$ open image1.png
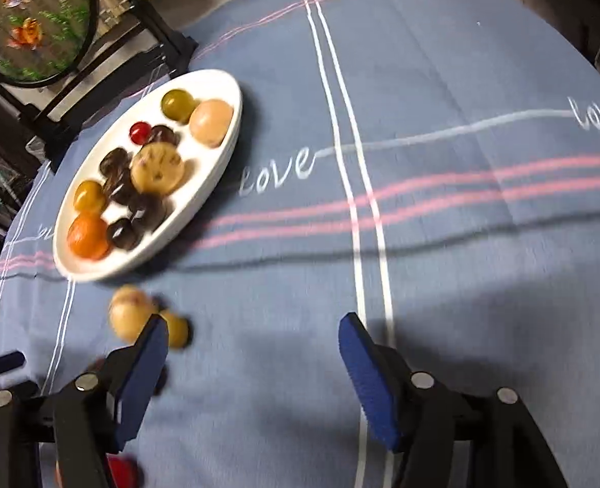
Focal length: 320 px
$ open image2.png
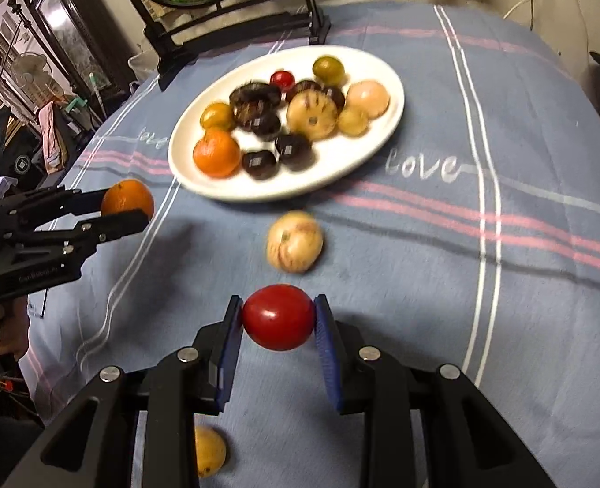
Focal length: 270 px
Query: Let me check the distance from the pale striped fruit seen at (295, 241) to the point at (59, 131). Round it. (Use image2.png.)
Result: around 2.16 m
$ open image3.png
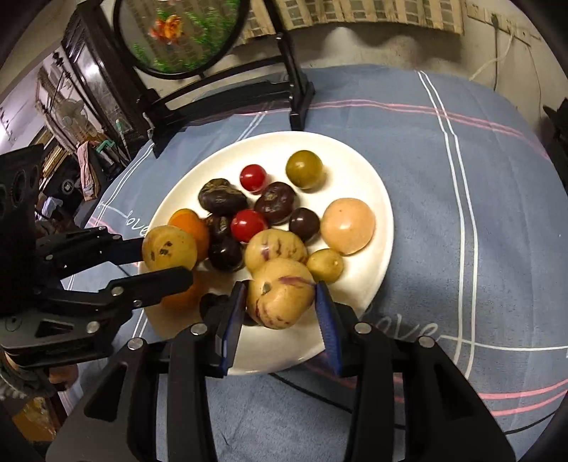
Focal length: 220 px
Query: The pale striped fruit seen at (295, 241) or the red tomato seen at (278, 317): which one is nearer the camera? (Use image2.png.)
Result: the red tomato
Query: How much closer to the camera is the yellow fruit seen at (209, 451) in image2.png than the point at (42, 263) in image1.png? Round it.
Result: 0.19 m
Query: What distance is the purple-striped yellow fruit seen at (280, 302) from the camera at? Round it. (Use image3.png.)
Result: around 0.11 m
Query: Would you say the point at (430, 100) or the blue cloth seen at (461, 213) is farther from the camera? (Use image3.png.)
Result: the point at (430, 100)
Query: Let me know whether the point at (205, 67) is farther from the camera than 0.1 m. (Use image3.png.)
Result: yep
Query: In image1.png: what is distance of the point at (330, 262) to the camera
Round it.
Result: around 0.17 m
